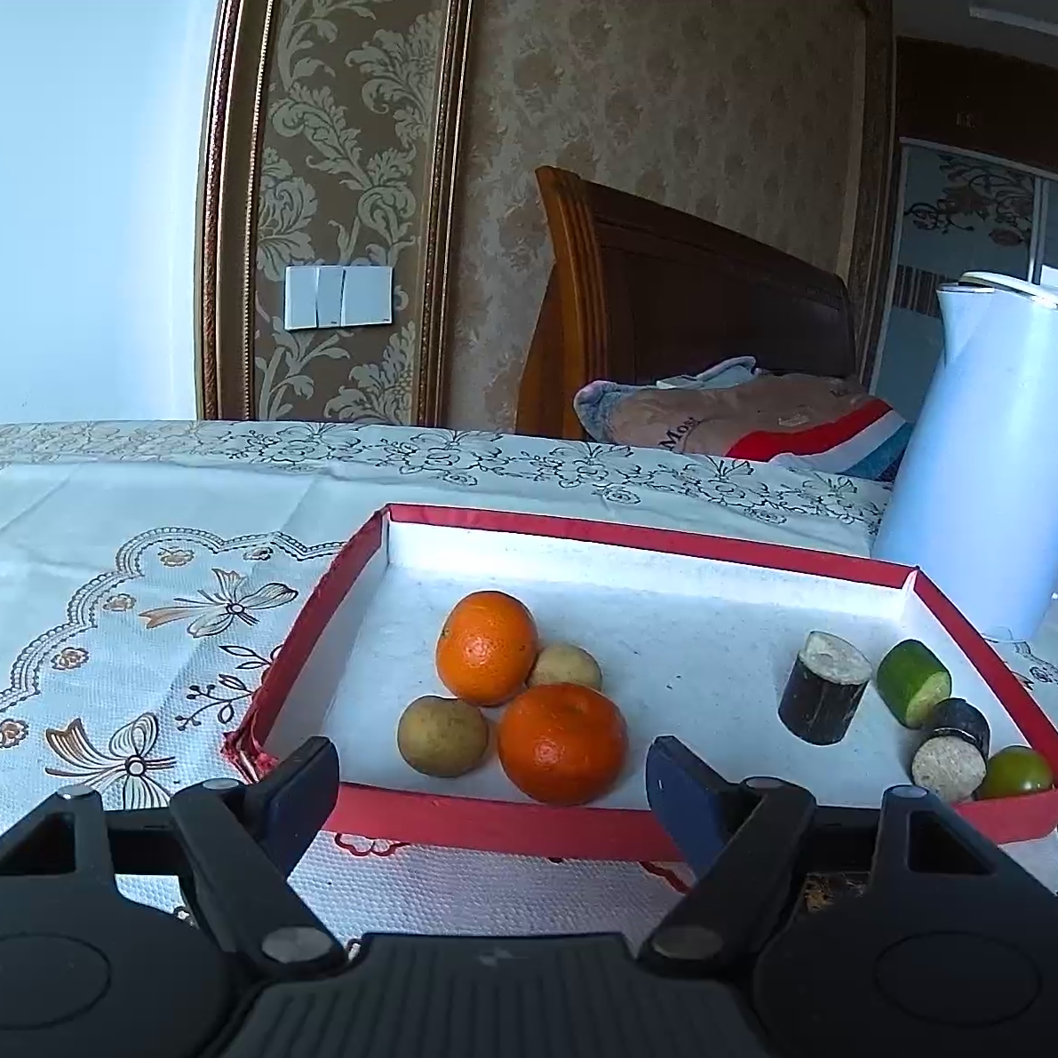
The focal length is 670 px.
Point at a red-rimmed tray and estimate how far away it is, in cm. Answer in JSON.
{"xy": [695, 625], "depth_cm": 32.6}
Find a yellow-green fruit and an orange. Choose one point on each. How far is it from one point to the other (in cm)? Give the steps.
Yellow-green fruit: at (443, 737), depth ≈ 21.2 cm
Orange: at (561, 737), depth ≈ 20.6 cm
Gap across the image ≈ 3.8 cm
Depth gap = 21.2 − 20.6 = 0.6 cm
Straight-line distance = √(gap across the image² + depth gap²) = √(3.8² + 0.6²) = 3.8 cm
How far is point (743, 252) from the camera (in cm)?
155.2
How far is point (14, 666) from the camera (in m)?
0.244
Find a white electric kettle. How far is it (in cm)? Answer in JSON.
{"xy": [996, 493], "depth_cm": 33.3}
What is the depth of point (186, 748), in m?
0.222
